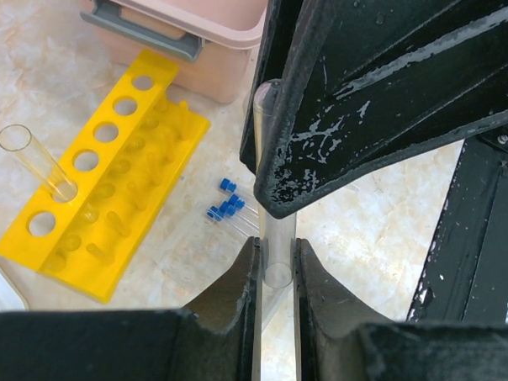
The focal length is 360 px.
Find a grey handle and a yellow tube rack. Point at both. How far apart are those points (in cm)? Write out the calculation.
Grey handle: at (182, 48), depth ≈ 33.7 cm
Yellow tube rack: at (81, 254), depth ≈ 36.2 cm
Offset across the image ≈ 22.4 cm
Depth offset = 36.2 - 33.7 = 2.5 cm
Straight-line distance = √(offset across the image² + depth offset²) = √(22.4² + 2.5²) = 22.5 cm
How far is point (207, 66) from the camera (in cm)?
37.8
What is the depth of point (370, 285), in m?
0.427
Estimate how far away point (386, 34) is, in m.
0.072
